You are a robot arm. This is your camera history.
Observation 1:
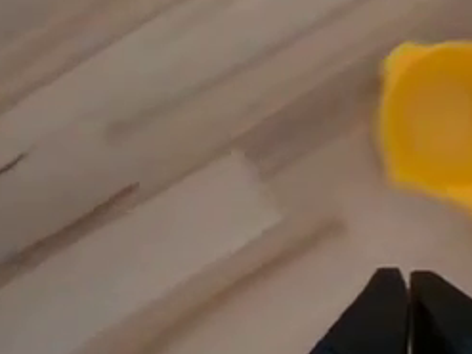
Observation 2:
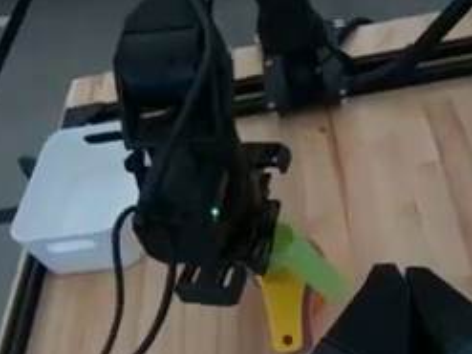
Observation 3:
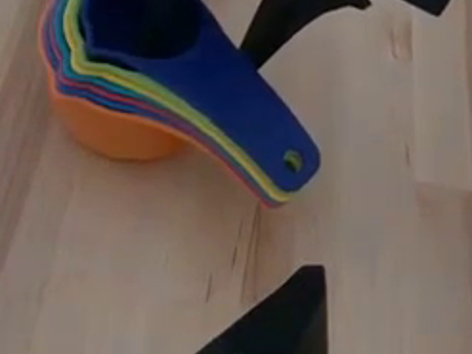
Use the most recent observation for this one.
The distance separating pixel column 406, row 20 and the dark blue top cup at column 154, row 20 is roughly 8.2 in.
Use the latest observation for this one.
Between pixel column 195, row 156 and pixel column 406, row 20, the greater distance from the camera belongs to pixel column 406, row 20.
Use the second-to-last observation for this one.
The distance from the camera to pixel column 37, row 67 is 115.5 in.
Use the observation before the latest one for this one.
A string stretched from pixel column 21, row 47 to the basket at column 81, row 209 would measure 99.2 in.
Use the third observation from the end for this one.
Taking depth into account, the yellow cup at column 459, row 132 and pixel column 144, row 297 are 6.8 in apart.
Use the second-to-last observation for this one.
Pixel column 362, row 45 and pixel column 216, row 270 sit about 24.3 in from each other.
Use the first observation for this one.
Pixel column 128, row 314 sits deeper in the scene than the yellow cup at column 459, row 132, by 1.7 in.
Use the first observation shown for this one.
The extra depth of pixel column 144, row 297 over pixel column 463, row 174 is 2.0 in.
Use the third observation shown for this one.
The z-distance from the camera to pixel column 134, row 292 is 12.0 in.
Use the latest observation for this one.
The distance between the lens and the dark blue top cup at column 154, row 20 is 11.6 in.
